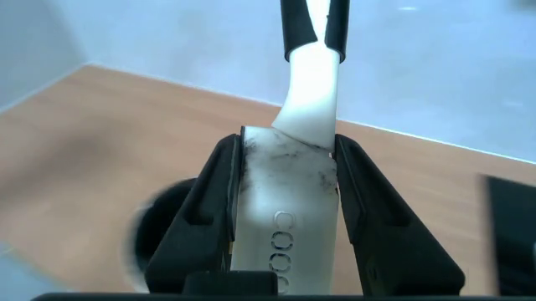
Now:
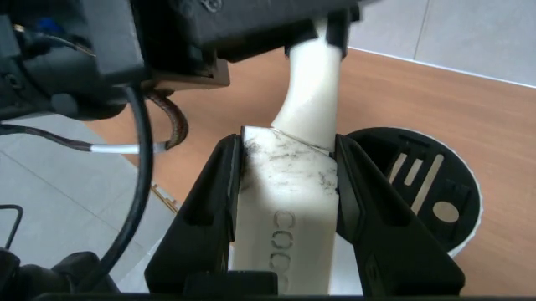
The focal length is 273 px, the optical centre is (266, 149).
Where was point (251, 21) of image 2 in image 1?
out of view
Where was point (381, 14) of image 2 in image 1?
[251, 68]
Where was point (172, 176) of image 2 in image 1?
[41, 234]
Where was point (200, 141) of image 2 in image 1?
[79, 194]
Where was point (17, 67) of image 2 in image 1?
out of view
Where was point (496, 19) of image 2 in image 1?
hidden
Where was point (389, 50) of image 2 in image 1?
[263, 97]
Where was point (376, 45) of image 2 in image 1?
[253, 92]
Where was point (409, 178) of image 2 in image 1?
hidden
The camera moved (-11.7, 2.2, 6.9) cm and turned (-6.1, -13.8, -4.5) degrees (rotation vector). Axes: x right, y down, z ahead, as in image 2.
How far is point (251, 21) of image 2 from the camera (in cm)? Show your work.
In image 1: out of view, so can't triangulate
Depth by eye ≈ 10.8 cm
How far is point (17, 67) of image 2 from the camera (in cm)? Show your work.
In image 1: out of view, so can't triangulate
Depth by eye ≈ 12.3 cm
